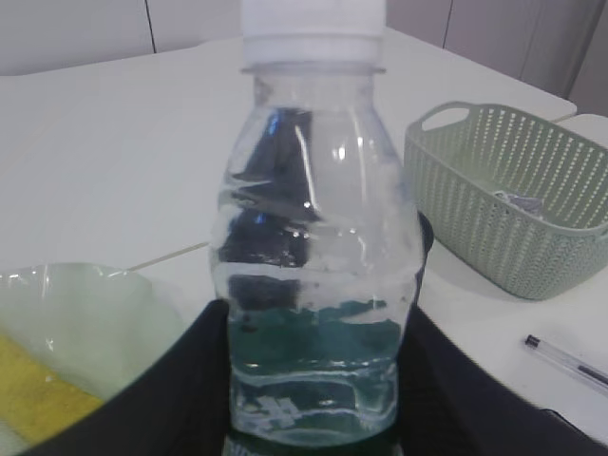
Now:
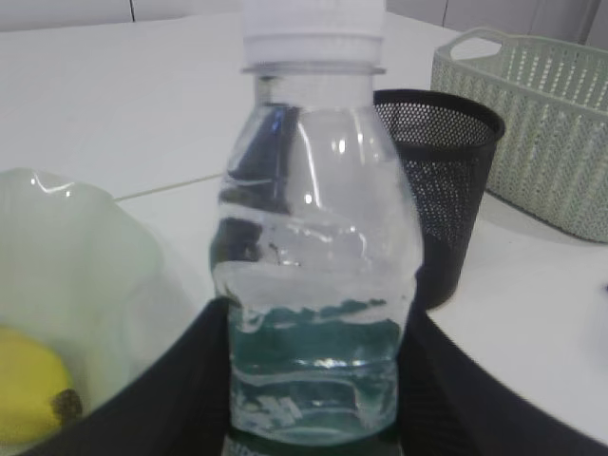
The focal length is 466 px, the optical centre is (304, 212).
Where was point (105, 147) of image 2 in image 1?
[139, 205]
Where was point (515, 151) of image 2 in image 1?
[464, 224]
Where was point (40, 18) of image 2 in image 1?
[72, 55]
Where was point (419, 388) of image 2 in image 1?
on the gripper
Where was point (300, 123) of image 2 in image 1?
moved
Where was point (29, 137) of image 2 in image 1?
[77, 195]
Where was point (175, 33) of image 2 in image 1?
[192, 66]
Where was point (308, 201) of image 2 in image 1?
moved
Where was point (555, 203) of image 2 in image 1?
[494, 267]
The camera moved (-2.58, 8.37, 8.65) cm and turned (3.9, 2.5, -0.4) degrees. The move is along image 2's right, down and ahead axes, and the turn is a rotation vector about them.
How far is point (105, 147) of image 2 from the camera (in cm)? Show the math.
Same point in image 1: (139, 205)
Lens distortion: small
Without the rotation = (139, 205) rotated by (-3.9, -2.5, 0.4) degrees = (115, 236)
Disparity in y = 236 - 147 = 89 px
Pixels from centre = 236 - 212 = 24 px
Depth = (focal length * move down - pixels from centre * move ahead) / disparity = (466 * 8.37 - 24 * 8.65) / 89 = (3900.42 - 207.6) / 89 = 3692.82 / 89 = 41.5 cm
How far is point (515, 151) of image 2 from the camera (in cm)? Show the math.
Same point in image 1: (464, 224)
Lens distortion: small
Without the rotation = (464, 224) rotated by (-3.9, -2.5, 0.4) degrees = (442, 257)
Disparity in y = 257 - 151 = 106 px
Pixels from centre = 257 - 212 = 45 px
Depth = (focal length * move down - pixels from centre * move ahead) / disparity = (466 * 8.37 - 45 * 8.65) / 106 = (3900.42 - 389.25) / 106 = 3511.17 / 106 = 33.1 cm
